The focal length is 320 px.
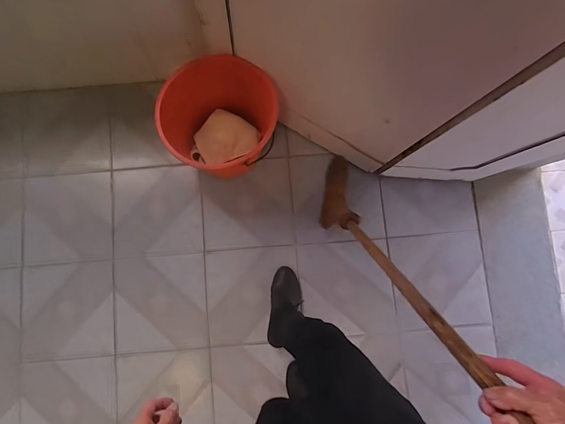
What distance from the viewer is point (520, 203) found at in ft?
4.059

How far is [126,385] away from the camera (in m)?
1.014

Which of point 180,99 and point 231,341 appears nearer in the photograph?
point 180,99

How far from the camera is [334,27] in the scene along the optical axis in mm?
866

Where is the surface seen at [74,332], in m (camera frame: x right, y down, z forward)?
(-0.690, 0.399, 1.023)

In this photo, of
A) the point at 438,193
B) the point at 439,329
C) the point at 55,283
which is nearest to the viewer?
the point at 439,329

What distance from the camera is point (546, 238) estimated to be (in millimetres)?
1235

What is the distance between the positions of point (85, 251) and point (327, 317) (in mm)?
844

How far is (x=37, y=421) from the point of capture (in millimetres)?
970

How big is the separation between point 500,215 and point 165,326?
4.025 feet

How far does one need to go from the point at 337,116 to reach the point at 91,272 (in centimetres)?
94.6

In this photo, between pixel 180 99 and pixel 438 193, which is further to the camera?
pixel 438 193

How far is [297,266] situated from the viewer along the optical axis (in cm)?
111.5

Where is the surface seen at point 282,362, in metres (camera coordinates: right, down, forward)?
(-0.005, 0.493, 1.068)

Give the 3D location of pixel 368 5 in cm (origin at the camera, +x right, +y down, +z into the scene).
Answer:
(20.7, -50.4, 81.2)

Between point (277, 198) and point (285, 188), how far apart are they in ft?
0.156

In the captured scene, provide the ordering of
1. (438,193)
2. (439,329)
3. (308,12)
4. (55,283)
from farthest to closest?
1. (438,193)
2. (55,283)
3. (308,12)
4. (439,329)

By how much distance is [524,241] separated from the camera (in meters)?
1.221

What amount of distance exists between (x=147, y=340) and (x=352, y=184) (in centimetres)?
86.8

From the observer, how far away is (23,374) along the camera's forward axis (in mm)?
1000

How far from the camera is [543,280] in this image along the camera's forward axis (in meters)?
1.206

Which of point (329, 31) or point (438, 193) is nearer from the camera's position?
point (329, 31)

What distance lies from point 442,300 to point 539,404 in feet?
2.868
